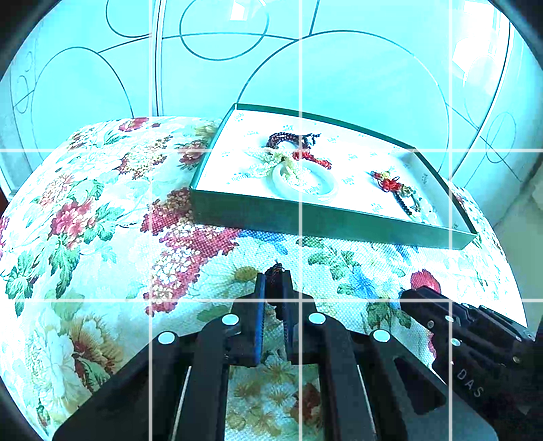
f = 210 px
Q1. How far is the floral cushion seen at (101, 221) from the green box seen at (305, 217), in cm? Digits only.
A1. 17.7

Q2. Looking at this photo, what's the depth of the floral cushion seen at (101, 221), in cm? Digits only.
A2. 13.9

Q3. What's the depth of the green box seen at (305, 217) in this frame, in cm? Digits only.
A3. 15.0

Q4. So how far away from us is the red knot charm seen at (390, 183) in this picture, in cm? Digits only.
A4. 23.3

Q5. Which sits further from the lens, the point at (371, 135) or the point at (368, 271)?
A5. point at (371, 135)

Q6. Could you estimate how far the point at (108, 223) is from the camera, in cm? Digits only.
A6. 14.0

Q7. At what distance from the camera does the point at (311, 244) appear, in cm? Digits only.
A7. 16.5

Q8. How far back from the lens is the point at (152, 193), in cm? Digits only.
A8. 17.1

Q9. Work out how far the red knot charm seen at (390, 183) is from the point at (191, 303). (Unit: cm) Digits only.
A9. 25.4

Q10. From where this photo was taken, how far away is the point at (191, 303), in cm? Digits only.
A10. 11.8

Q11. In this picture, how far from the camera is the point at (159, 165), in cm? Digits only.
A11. 20.0

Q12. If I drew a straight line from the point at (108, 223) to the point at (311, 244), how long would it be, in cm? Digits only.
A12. 17.7

